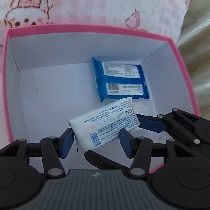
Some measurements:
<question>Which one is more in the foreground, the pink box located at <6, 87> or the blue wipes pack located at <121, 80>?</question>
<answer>the pink box</answer>
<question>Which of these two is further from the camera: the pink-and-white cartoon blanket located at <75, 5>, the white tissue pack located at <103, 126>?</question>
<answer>the pink-and-white cartoon blanket</answer>
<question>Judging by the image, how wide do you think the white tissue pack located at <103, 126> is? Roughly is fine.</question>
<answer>about 38 mm</answer>
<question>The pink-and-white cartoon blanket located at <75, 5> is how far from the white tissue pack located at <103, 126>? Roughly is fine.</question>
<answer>about 187 mm</answer>
